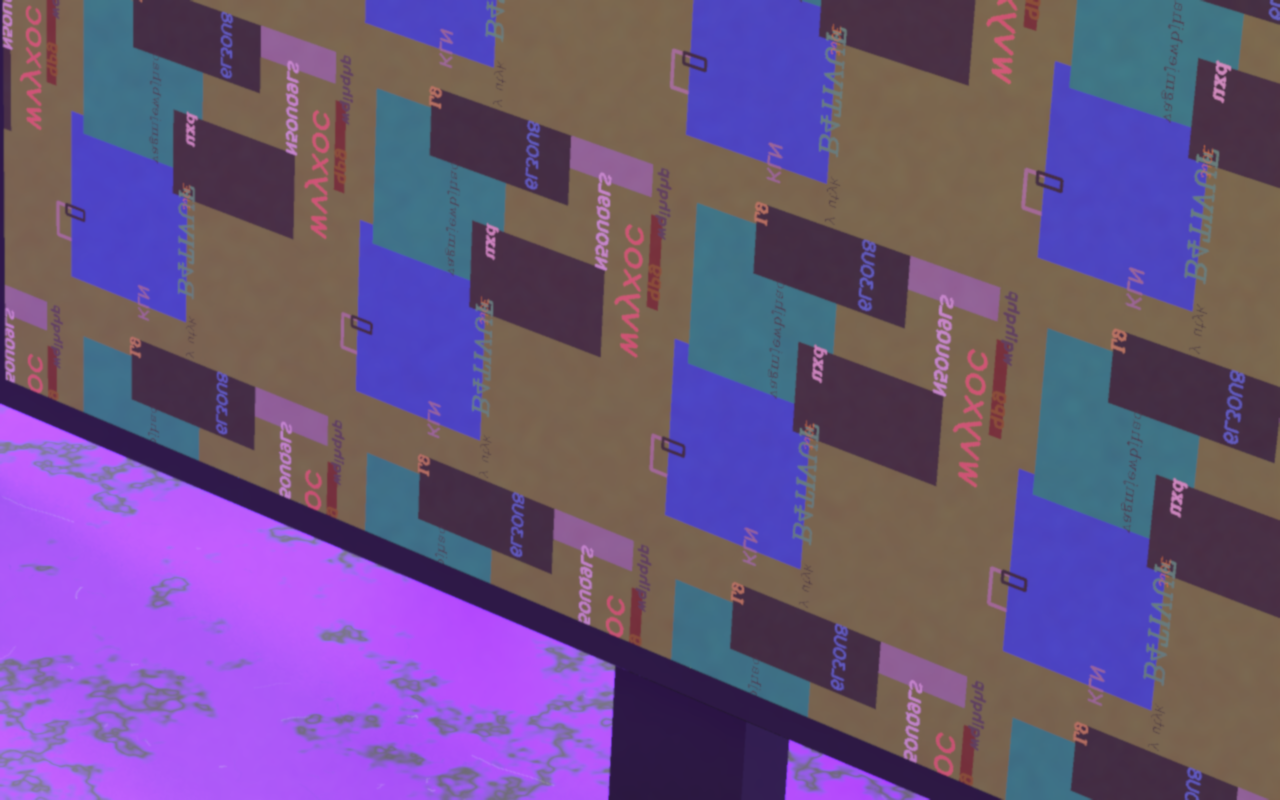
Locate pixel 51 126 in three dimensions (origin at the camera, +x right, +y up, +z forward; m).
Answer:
(-0.204, 0.095, 1.766)

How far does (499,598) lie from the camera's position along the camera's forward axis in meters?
1.70

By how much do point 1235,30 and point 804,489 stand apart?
0.24 m

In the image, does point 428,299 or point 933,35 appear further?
point 428,299

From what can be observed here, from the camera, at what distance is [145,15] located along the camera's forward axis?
67.64 inches

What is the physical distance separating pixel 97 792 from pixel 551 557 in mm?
280

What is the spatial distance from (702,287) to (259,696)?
1.369 ft

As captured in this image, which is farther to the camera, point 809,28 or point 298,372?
point 298,372

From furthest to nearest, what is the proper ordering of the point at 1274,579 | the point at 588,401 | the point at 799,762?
the point at 799,762 → the point at 588,401 → the point at 1274,579

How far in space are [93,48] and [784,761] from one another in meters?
0.34

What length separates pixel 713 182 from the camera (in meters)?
1.58

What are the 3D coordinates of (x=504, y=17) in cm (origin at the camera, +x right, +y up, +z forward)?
(-4.3, 12.1, 161.4)

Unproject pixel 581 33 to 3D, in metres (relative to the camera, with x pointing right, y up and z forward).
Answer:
(-0.018, 0.115, 1.596)

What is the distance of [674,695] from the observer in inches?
65.99

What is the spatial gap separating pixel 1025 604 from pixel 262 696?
47.7cm

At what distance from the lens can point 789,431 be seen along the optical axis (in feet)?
5.23

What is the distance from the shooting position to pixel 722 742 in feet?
5.48

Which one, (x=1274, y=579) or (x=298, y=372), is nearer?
(x=1274, y=579)

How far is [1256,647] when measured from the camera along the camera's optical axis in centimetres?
150.4

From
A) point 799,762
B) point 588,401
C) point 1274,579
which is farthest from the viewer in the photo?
point 799,762

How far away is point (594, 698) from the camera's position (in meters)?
1.96

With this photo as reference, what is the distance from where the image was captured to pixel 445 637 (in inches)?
78.75
